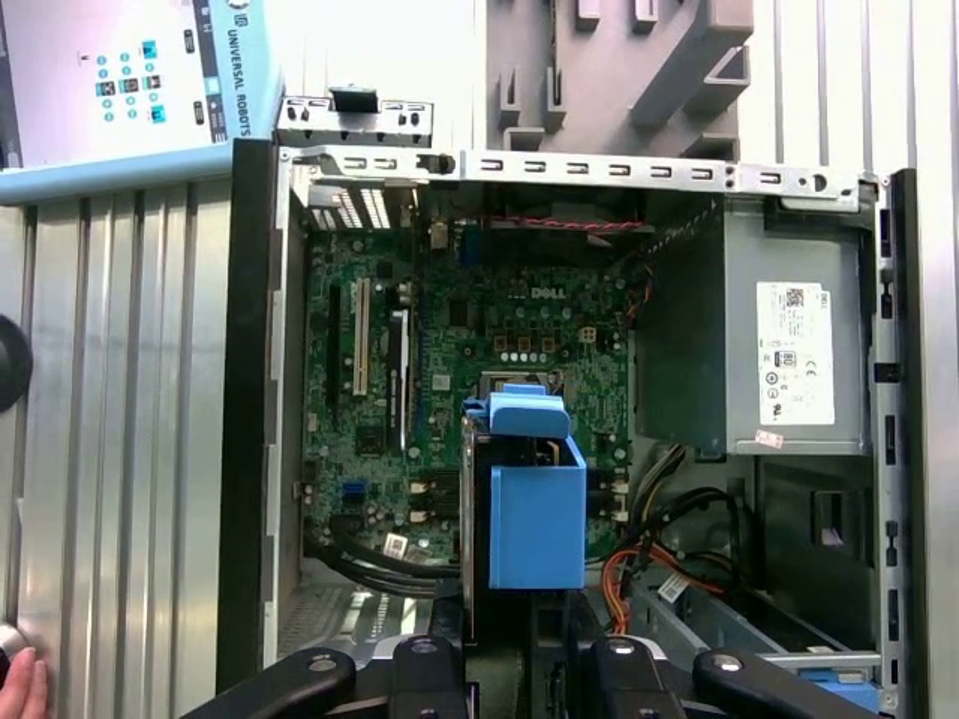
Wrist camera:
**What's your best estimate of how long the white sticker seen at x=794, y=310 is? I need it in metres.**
0.077

